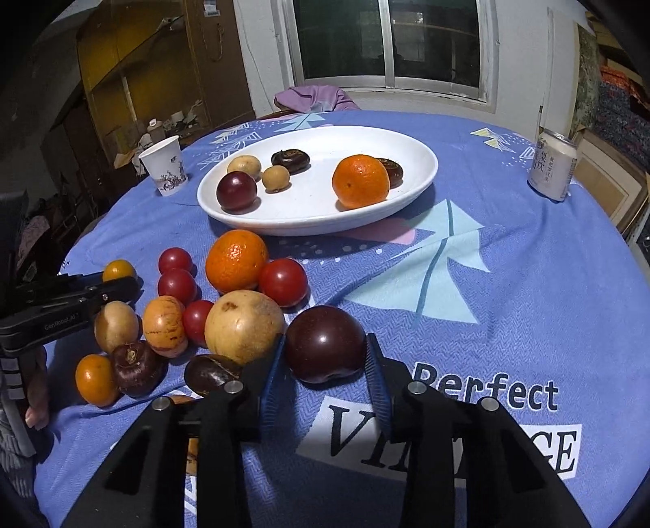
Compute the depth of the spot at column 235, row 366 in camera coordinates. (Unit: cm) Approx. 11 cm
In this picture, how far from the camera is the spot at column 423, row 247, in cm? Approx. 16 cm
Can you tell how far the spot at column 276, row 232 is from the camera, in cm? Approx. 17 cm
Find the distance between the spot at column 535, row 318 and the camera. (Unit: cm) Approx. 12 cm
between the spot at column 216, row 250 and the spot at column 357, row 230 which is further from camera The spot at column 357, row 230
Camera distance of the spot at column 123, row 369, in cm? Approx. 11 cm
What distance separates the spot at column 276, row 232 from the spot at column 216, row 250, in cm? Approx. 4 cm
